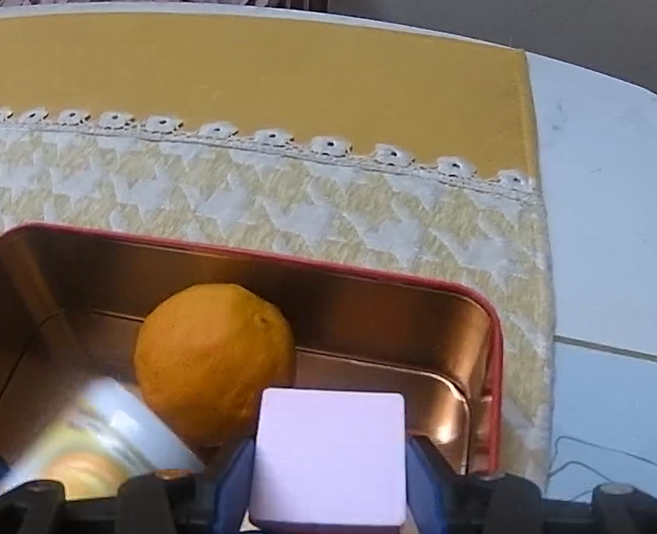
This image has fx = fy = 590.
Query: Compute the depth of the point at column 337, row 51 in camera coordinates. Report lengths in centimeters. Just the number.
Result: 41.7
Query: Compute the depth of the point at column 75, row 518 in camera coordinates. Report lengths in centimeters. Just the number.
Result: 8.2
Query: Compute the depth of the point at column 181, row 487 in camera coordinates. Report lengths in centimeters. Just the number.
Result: 9.8
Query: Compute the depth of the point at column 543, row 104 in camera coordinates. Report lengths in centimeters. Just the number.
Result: 38.2
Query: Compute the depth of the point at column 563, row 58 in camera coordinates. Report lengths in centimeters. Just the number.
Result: 109.4
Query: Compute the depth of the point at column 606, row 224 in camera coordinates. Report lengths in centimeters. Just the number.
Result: 30.2
